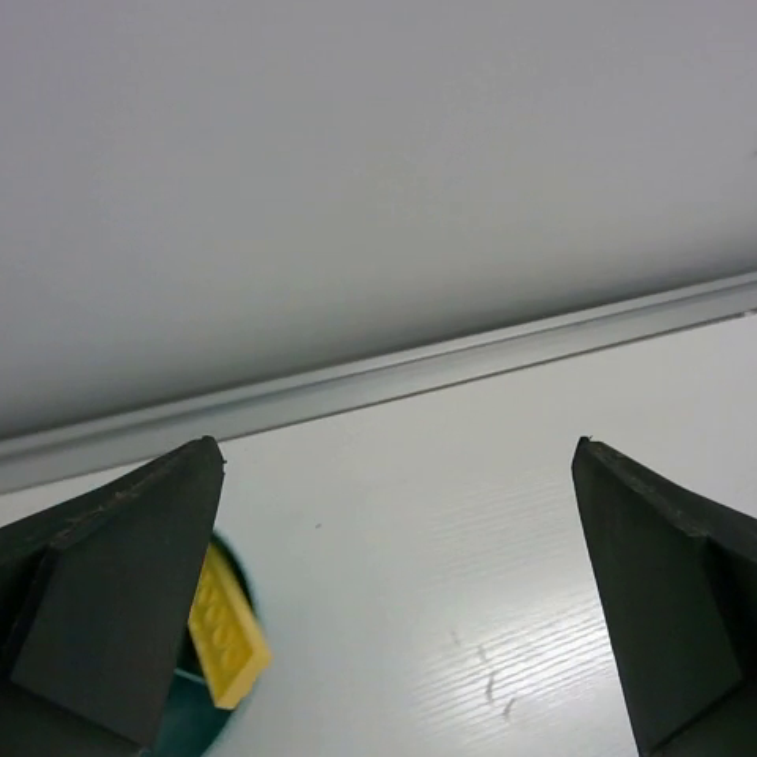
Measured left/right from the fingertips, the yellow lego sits 9.3 centimeters left.
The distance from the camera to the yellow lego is 31.2 centimeters.
